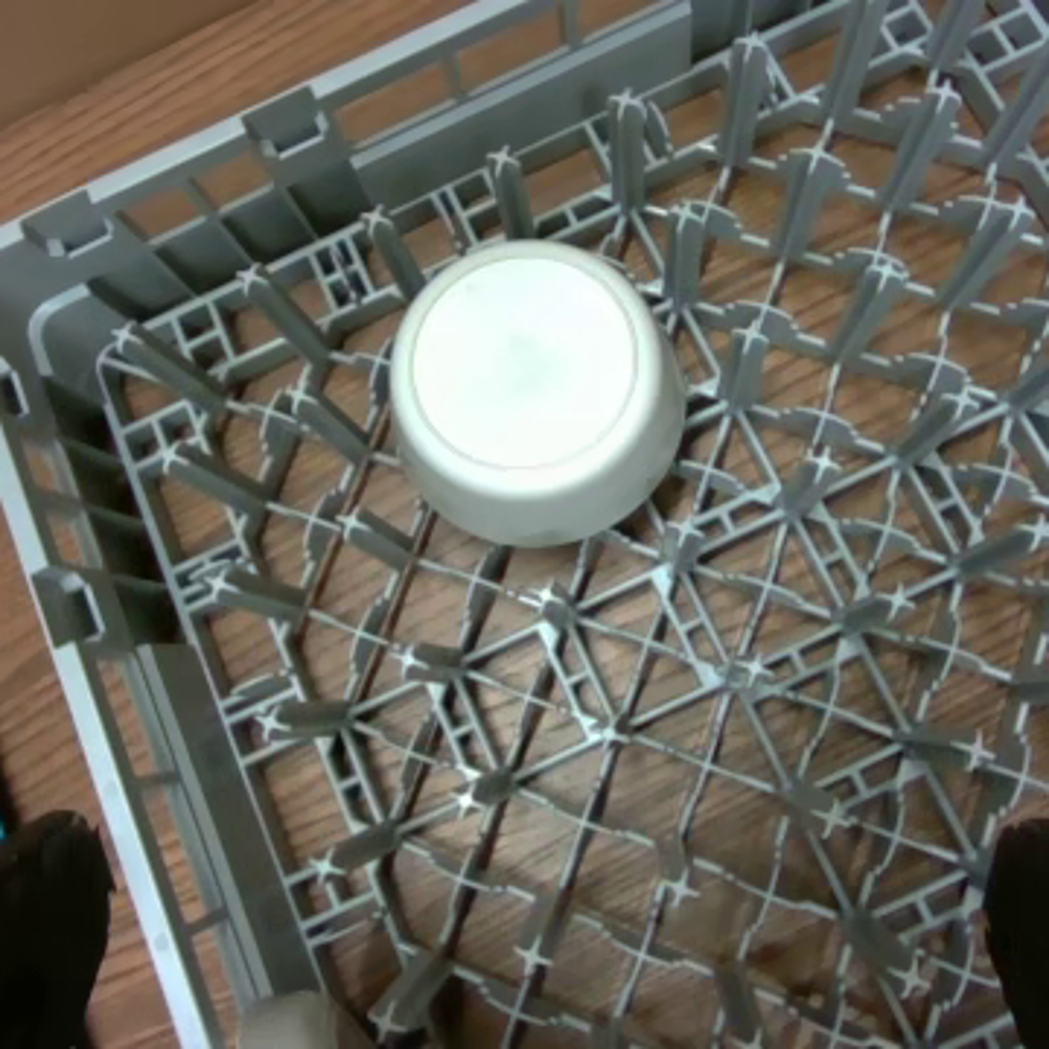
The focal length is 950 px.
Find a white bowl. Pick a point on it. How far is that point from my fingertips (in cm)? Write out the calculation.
Where the fingertips would meet: pixel (543, 867), depth ~ 9.5 cm
White bowl: pixel (537, 383), depth ~ 33.4 cm
Ahead = object depth - fingertip depth = 33.4 - 9.5 = 23.9 cm
Right of the fingertips ~ -0.2 cm
Down from the fingertips ~ -8.3 cm
Distance = sqrt(ahead**2 + right**2 + down**2) = sqrt(23.9**2 + (-0.2)**2 + (-8.3)**2) = 25.3 cm
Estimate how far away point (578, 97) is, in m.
0.42
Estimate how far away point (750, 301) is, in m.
0.41
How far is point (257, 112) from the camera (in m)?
0.36
